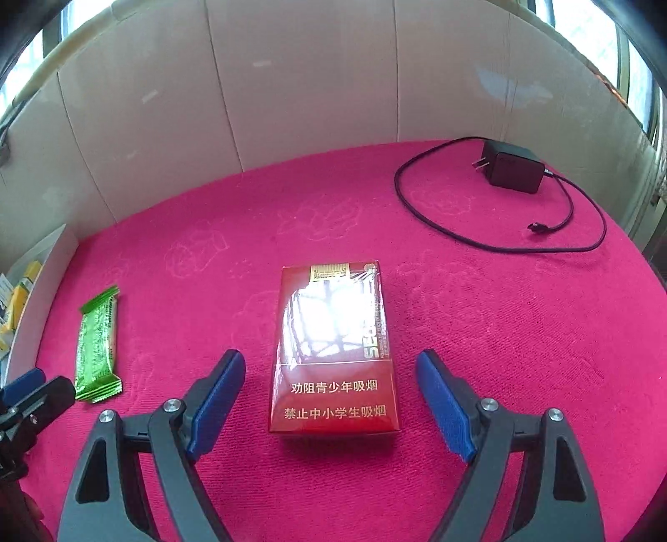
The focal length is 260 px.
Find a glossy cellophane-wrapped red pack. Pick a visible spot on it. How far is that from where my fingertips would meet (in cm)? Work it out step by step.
Where the fingertips would meet: at (332, 353), depth: about 12.9 cm
Glossy cellophane-wrapped red pack: at (334, 385), depth: about 9.1 cm
Ahead = object depth - fingertip depth = 9.1 - 12.9 = -3.8 cm
Right of the fingertips: about 0.1 cm
Down from the fingertips: about 0.2 cm
Distance = sqrt(ahead^2 + right^2 + down^2) = sqrt((-3.8)^2 + 0.1^2 + 0.2^2) = 3.8 cm
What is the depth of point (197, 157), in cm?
24.3
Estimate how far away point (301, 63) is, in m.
0.194
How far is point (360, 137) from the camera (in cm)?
27.7
